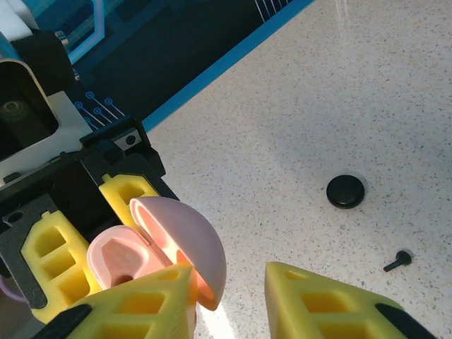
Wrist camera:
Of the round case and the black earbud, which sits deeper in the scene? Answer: the round case
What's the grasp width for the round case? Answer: 4.8 centimeters
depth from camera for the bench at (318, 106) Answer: 48.5 centimeters
